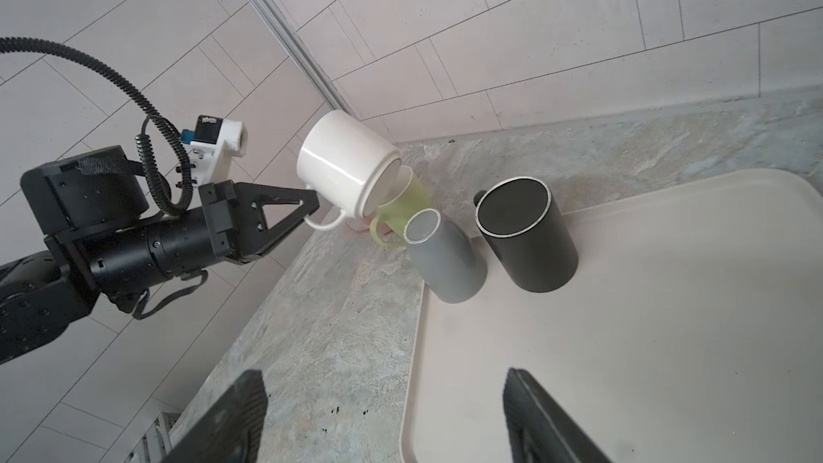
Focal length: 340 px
1. Which way in the image would the white mug @ (347, 165) need to slide to cover the black mug @ (521, 226), right or left?
Right.
2. Suppose the image were accidentally flipped horizontally. Would the black mug @ (521, 226) then show up to the left or right of the white mug @ (347, 165)?
Left.
